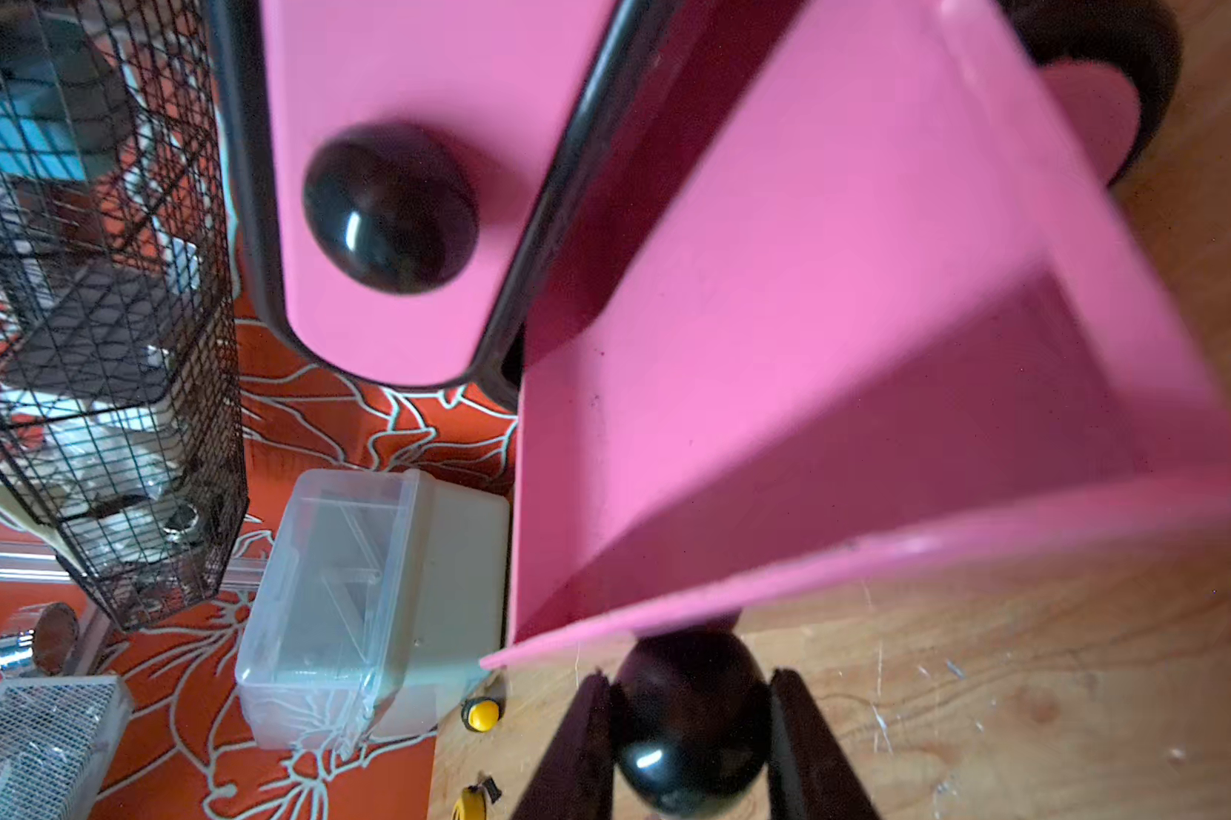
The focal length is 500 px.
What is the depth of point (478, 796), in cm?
47.4
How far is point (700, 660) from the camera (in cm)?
8.7
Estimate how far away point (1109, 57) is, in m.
0.092
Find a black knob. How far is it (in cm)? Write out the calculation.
Pixel: (387, 195)
Endpoints: (322, 251), (458, 168)
Apparent size = √((458 - 322)² + (251 - 168)²) = 159 px
Physical size ≈ 3.0 cm
Depth = focal length × physical size / apparent size = 500 × 3.0 / 159 = 9.4 cm
